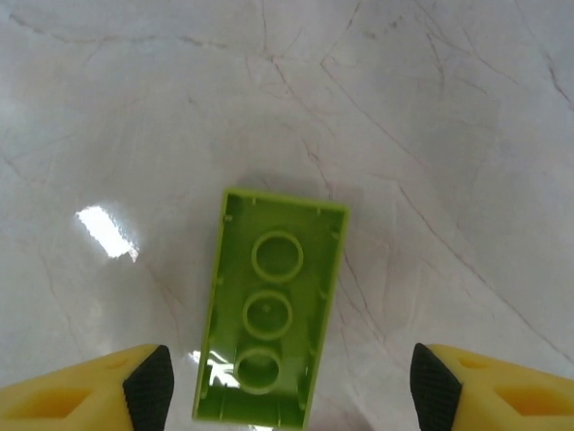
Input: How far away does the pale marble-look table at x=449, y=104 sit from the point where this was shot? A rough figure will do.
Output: around 10cm
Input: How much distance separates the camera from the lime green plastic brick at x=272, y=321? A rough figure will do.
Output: around 10cm
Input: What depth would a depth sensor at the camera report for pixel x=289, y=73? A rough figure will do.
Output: around 10cm
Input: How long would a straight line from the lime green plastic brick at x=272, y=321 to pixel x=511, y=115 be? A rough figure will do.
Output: around 9cm
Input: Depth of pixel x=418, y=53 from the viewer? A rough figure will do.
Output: around 10cm
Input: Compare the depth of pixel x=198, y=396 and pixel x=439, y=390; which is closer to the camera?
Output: pixel x=439, y=390
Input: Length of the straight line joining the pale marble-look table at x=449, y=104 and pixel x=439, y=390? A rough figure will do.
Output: around 7cm
